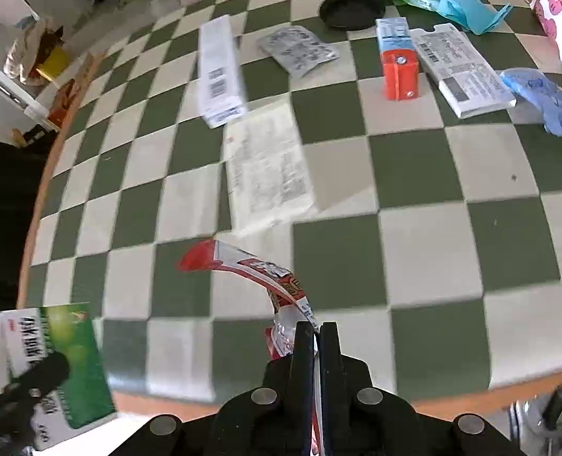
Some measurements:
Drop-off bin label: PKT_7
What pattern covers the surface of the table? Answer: A checkered pattern
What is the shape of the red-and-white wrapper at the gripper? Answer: It is a long, narrow strip that curves over to the left at its upper end.
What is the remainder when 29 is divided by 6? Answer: 5
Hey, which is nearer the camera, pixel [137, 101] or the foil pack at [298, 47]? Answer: the foil pack at [298, 47]
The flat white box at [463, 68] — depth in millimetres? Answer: 274 millimetres
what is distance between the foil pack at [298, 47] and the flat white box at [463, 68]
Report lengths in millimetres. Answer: 194 millimetres
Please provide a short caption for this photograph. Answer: Gripper above assorted packages on a table
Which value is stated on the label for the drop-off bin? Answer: PKT_7
